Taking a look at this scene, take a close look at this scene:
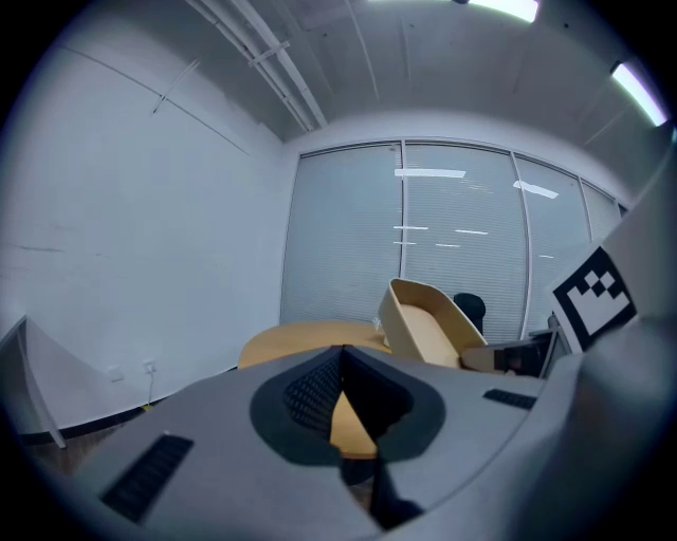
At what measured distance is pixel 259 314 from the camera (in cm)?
134.9

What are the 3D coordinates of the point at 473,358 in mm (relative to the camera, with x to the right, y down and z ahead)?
(158, 104, 141)

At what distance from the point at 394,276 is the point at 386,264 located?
103mm

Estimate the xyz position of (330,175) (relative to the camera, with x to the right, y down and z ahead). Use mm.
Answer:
(-84, -868, 1324)

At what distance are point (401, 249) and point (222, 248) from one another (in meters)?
1.330

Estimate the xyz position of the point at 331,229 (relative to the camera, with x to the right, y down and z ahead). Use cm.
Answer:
(-6.8, -34.4, 130.1)

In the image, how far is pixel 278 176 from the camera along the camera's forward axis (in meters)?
1.459

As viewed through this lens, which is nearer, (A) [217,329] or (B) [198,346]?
(B) [198,346]

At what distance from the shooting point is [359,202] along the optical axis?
124.5cm

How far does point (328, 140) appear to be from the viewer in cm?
132.4

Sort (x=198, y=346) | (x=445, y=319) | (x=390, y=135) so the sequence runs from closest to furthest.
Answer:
1. (x=445, y=319)
2. (x=198, y=346)
3. (x=390, y=135)

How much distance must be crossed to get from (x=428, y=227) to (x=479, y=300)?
0.621m

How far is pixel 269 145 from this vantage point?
128.6 cm

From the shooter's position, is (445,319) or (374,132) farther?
(374,132)

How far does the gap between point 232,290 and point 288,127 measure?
1.920m

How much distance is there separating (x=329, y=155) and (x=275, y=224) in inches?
33.34

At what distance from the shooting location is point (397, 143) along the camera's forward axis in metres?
1.152

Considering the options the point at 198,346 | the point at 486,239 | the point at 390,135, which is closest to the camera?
the point at 198,346

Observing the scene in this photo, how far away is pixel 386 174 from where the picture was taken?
1186mm

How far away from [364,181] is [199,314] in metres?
1.614

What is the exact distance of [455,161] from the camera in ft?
3.305

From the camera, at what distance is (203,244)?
2.882 ft

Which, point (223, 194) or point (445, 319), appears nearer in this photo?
point (445, 319)
